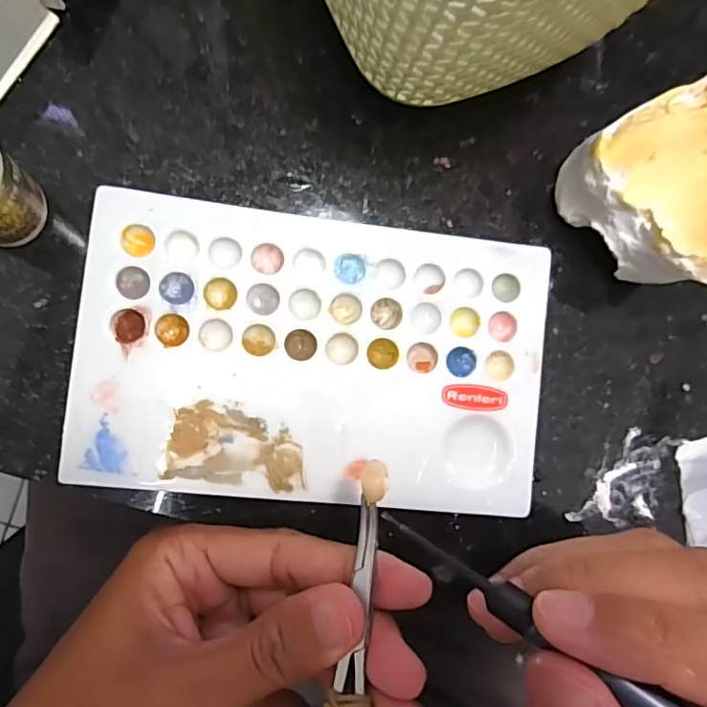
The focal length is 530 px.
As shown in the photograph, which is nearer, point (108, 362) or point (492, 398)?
point (108, 362)

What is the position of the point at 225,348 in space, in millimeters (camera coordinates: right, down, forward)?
(-42, -1, 170)

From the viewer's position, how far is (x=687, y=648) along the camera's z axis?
4.14 inches

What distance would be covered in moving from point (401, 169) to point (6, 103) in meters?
0.13

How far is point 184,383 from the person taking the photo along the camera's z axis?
0.17 metres

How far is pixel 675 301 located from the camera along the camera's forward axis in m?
0.21

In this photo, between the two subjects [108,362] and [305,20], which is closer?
[108,362]

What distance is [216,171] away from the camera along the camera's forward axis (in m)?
0.18

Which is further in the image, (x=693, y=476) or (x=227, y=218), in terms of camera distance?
(x=693, y=476)

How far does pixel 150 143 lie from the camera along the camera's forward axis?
0.585ft

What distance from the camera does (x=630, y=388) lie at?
8.17 inches

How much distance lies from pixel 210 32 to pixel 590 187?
5.47 inches

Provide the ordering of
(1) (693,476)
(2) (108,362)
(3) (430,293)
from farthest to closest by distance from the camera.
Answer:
(1) (693,476), (3) (430,293), (2) (108,362)

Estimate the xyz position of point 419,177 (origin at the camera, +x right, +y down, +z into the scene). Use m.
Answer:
(0.023, -0.063, 0.197)

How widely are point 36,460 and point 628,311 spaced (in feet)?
0.71

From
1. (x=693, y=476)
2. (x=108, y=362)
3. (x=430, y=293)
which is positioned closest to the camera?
(x=108, y=362)

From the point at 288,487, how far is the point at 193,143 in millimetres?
121

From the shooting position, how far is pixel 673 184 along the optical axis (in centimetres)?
18.8

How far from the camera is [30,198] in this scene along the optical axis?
157 mm

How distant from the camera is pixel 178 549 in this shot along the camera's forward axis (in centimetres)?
16.2

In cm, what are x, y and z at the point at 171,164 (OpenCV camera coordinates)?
(-6.2, -6.4, 17.9)

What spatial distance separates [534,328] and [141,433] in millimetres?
136

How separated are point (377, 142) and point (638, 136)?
0.275 feet
